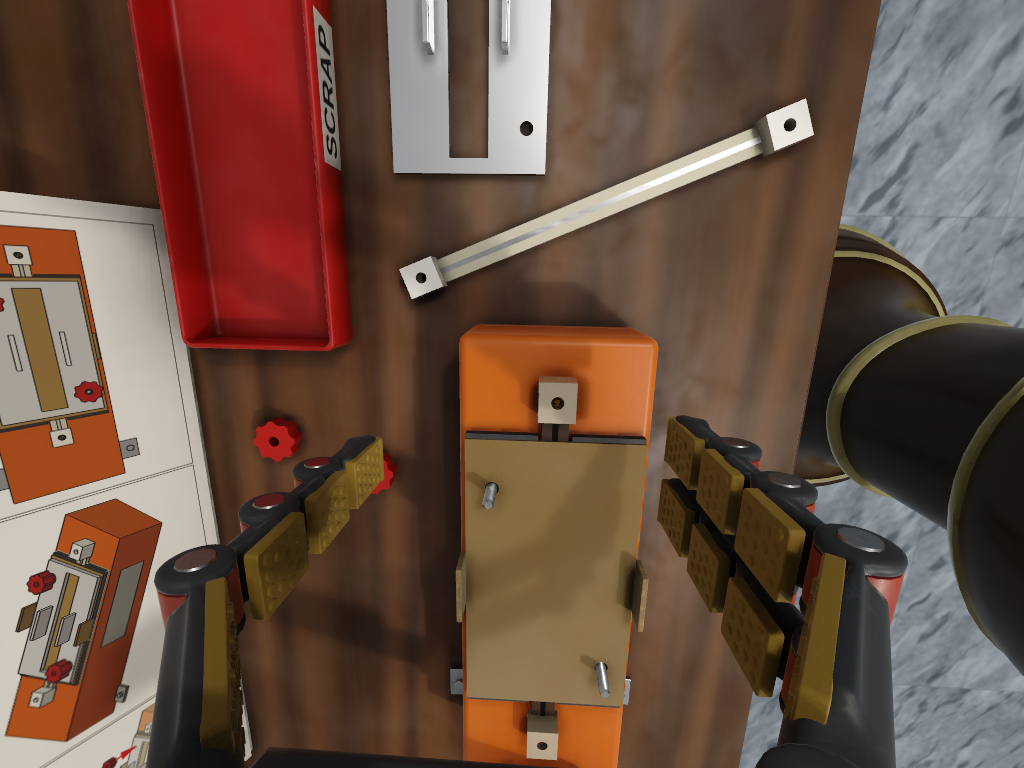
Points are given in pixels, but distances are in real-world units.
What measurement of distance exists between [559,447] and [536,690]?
153 mm

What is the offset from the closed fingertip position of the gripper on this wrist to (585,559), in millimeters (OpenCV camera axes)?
(36, 61, 69)

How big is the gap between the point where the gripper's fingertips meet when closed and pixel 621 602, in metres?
0.127

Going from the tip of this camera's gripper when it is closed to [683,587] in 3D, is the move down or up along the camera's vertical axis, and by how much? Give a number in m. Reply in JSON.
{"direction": "down", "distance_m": 0.109}

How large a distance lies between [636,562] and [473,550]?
88 mm

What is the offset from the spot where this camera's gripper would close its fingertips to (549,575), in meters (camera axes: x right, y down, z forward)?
(0.017, 0.071, 0.072)

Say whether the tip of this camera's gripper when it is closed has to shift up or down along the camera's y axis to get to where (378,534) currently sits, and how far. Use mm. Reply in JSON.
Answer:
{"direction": "down", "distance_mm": 73}

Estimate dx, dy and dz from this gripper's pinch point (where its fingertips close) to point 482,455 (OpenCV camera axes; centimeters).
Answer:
(-1.8, 0.3, 5.7)

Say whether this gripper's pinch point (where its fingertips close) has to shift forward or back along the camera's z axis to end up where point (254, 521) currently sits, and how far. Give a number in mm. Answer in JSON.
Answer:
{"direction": "back", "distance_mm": 52}

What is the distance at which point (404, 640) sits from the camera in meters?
0.328

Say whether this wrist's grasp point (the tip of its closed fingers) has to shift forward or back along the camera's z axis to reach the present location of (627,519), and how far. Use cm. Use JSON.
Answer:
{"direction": "forward", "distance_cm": 6.2}

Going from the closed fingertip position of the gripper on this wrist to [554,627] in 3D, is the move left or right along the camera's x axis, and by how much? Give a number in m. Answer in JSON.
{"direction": "right", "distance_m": 0.021}

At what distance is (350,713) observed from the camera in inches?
13.69

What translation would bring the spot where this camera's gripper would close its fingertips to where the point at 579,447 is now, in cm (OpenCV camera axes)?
(3.1, -0.2, 5.4)

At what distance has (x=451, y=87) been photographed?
239 mm

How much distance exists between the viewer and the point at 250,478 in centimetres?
30.2

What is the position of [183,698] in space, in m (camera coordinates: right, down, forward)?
(-0.050, 0.048, 0.066)

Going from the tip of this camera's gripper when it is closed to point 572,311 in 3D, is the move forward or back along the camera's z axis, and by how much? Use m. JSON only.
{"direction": "forward", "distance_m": 0.099}

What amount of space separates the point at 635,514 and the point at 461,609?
4.10 inches

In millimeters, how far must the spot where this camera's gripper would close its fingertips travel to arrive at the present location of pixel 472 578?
108
